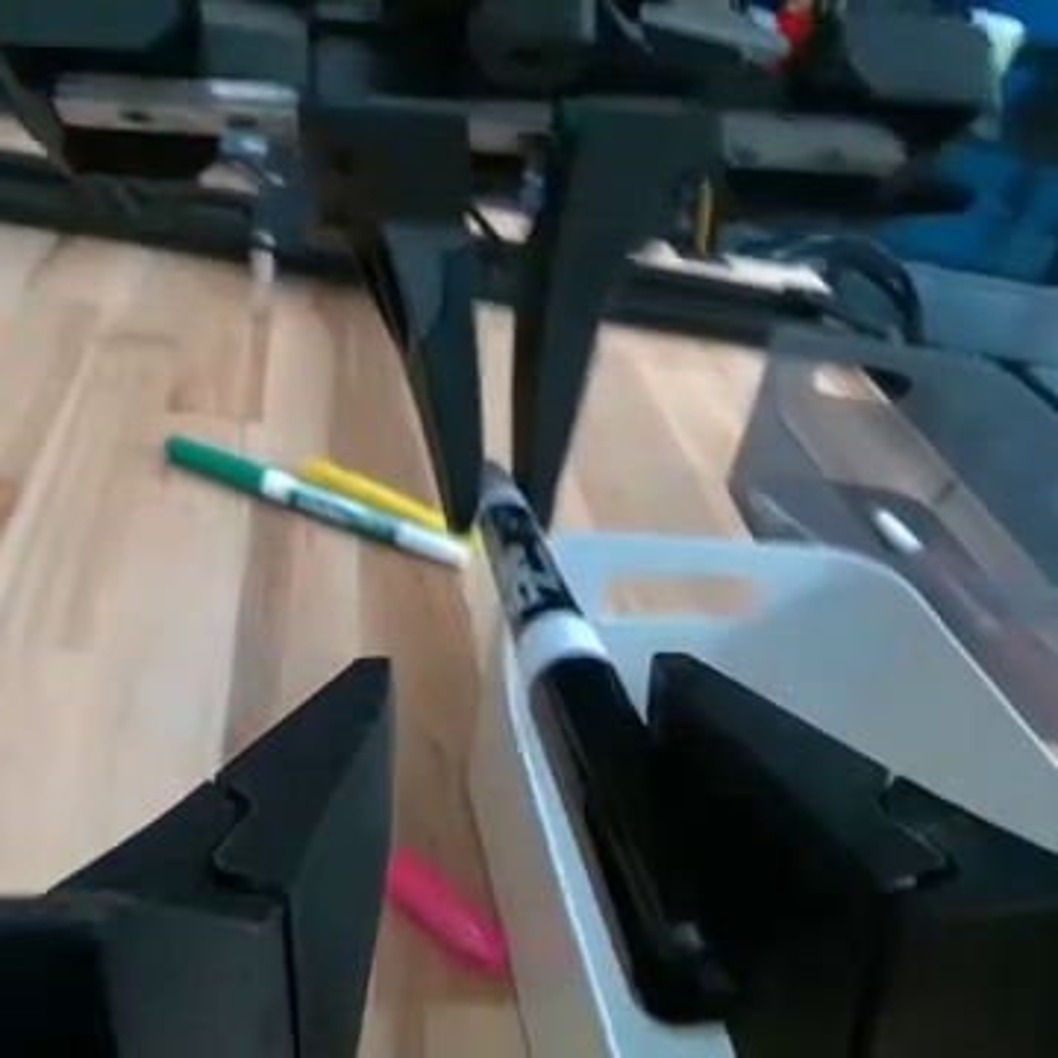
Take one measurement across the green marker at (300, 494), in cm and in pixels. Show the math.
True size ≈ 13.7 cm
Endpoints: (166, 444), (465, 557)
Apparent size = √((465 − 166)² + (557 − 444)²) = 320 px
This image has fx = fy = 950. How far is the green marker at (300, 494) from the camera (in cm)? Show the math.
Depth = focal length × true size ÷ apparent size = 950 × 13.7 ÷ 320 = 40.7 cm
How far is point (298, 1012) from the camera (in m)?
0.065
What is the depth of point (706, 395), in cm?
57.3
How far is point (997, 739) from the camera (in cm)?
28.6
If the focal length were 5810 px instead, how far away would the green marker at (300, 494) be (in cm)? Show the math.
Depth = focal length × true size ÷ apparent size = 5810 × 13.7 ÷ 320 = 248.7 cm
